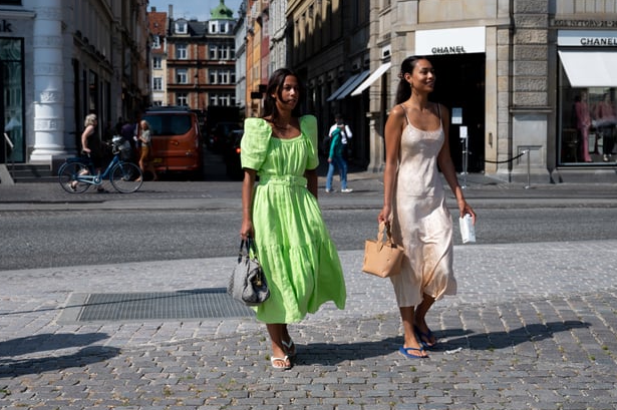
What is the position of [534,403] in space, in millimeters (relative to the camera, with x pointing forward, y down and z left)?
(5309, 1028, -1168)

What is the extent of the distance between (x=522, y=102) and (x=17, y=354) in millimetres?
22747

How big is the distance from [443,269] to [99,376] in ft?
7.26

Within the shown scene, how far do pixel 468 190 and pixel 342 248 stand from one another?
41.3ft

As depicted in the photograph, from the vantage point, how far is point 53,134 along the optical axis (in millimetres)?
28621

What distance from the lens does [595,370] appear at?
6.00 m

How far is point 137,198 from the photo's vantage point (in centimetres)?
2156

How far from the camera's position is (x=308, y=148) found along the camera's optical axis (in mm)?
6408

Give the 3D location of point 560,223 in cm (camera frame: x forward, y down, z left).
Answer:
(1603, 28, -394)

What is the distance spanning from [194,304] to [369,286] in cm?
175

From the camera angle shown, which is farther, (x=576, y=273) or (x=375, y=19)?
(x=375, y=19)

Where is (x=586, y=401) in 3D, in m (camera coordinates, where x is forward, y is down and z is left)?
(5.34, 1.02, -1.45)

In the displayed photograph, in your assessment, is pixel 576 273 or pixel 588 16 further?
pixel 588 16

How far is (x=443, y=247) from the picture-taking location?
655 centimetres

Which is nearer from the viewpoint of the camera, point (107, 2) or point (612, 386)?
point (612, 386)

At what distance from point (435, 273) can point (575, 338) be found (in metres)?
1.12

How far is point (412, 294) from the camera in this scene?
6548mm

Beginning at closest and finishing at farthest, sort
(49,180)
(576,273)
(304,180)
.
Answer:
(304,180), (576,273), (49,180)

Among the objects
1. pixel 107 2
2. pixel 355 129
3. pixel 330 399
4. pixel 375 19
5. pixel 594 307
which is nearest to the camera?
pixel 330 399

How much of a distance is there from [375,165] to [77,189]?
12.2m

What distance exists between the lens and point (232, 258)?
11.5m

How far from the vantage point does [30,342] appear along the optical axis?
6.88 meters

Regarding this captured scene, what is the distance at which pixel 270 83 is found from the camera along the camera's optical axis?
6355 millimetres
